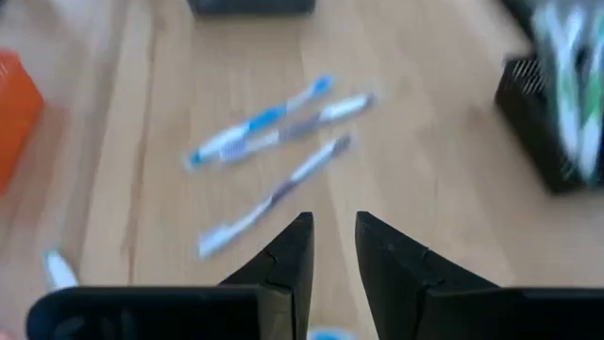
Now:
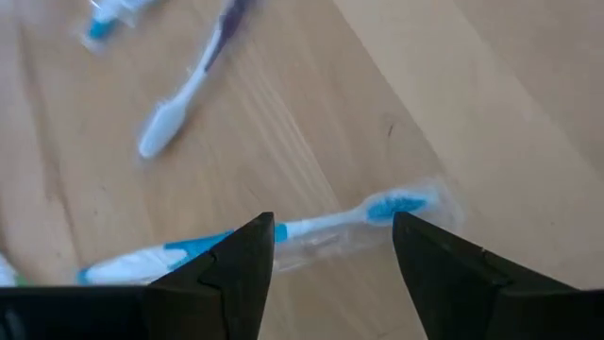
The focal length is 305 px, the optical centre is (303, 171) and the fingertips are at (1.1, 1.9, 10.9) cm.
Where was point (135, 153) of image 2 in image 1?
[193, 249]
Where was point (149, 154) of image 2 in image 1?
[203, 254]
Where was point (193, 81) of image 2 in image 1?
[244, 223]
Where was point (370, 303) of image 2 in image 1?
out of view
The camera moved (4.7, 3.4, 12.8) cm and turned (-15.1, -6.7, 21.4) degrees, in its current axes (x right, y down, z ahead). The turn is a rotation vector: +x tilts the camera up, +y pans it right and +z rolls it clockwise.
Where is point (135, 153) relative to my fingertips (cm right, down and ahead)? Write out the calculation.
Same point in image 1: (193, 249)
Lens distortion: small
Corrected for the turn = (193, 249) rotated by (15.1, 6.7, -21.4) degrees = (254, 193)
Parallax in x = 254 - 135 = 119 px
Pixels from centre = 254 - 303 = -49 px
Depth = (focal length * move right - pixels from centre * move ahead) / parallax = (305 * 4.7 - (-49) * 12.8) / 119 = (1433.5 - (-627.2)) / 119 = 2060.7 / 119 = 17.3 cm
Right of the camera = (x - centre x) * depth / focal length = (135 - 303) * 17.3 / 305 = -9.5 cm
Down from the camera = (y - centre y) * depth / focal length = (153 - 171) * 17.3 / 305 = -1.0 cm
Offset = (right, down, depth) - fingertips = (-9.5, -1.0, 17.3) - (1.1, 1.9, 10.9) = (-10.6, -2.9, 6.4) cm
Between the fingers? no
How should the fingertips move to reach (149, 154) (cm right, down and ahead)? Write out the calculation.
Same point in image 1: (203, 254)
Lens distortion: small
Corrected for the turn = (203, 254) rotated by (15.1, 6.7, -21.4) degrees = (264, 194)
Parallax in x = 264 - 149 = 115 px
Pixels from centre = 264 - 303 = -39 px
Depth = (focal length * move right - pixels from centre * move ahead) / parallax = (305 * 4.7 - (-39) * 12.8) / 115 = (1433.5 - (-499.2)) / 115 = 1932.7 / 115 = 16.8 cm
Right of the camera = (x - centre x) * depth / focal length = (149 - 303) * 16.8 / 305 = -8.5 cm
Down from the camera = (y - centre y) * depth / focal length = (154 - 171) * 16.8 / 305 = -0.9 cm
Offset = (right, down, depth) - fingertips = (-8.5, -0.9, 16.8) - (1.1, 1.9, 10.9) = (-9.6, -2.8, 5.9) cm
Between the fingers? no
